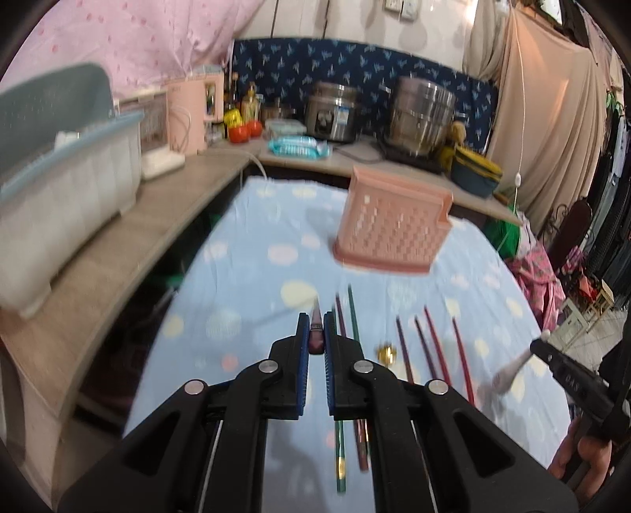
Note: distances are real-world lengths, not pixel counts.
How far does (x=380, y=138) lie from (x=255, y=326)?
3.277 feet

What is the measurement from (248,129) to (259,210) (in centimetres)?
53.1

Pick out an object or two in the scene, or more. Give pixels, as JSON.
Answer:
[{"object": "dark purple chopstick", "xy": [316, 334]}]

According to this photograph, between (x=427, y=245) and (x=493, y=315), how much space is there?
196mm

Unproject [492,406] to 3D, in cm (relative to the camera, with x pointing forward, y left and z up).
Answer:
(22.3, -24.7, -21.0)

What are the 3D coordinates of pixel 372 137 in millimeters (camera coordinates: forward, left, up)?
(1207, -310, 660)

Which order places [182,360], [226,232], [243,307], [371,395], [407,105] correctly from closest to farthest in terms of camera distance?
1. [371,395]
2. [182,360]
3. [243,307]
4. [226,232]
5. [407,105]

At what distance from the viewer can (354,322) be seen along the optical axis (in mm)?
316

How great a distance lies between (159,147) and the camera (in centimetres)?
48.6

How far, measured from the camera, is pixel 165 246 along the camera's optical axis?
0.319 meters

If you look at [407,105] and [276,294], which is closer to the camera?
[276,294]

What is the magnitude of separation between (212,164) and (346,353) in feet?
2.033

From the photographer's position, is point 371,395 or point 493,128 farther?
point 493,128

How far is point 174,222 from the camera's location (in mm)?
352

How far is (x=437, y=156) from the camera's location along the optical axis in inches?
35.41

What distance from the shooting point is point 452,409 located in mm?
49

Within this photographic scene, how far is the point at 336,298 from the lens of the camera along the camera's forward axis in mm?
344

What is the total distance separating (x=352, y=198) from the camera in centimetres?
34.2
